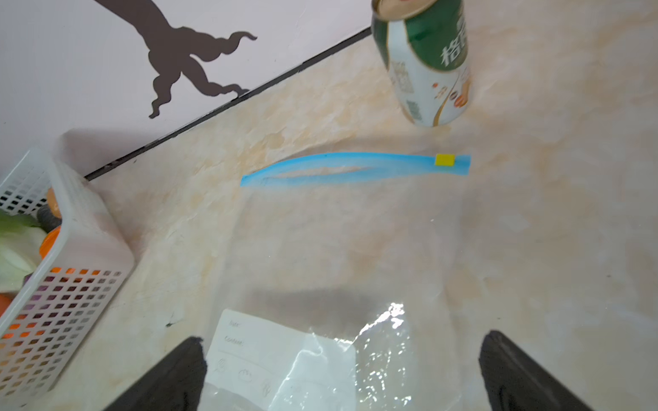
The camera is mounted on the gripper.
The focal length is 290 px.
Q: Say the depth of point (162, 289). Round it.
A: 0.37 m
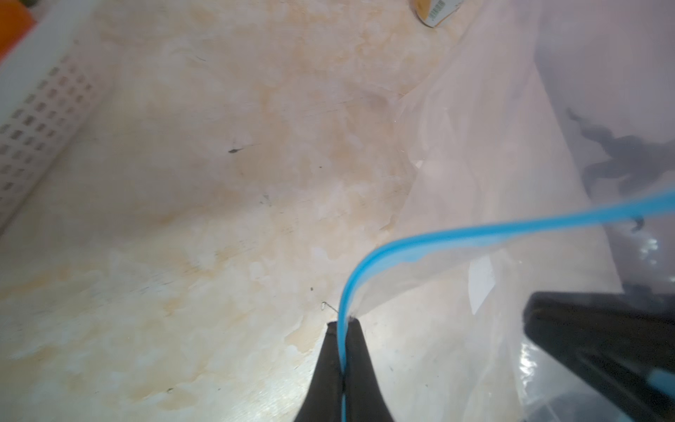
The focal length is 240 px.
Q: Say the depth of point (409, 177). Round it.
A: 0.32 m
